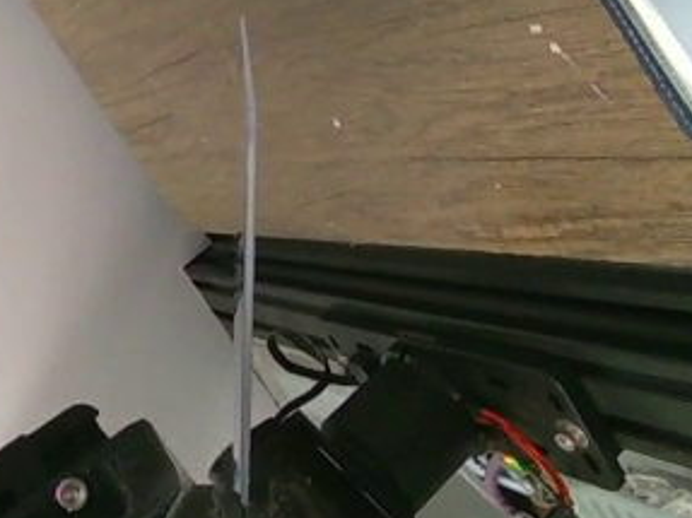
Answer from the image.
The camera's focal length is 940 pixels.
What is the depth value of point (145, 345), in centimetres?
72.9cm

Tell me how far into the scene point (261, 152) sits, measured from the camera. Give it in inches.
19.4in

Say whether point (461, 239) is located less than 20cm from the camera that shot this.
no

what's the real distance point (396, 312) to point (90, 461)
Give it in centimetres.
29.9cm

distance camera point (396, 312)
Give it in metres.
0.490m

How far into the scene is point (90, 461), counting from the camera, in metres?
0.202m

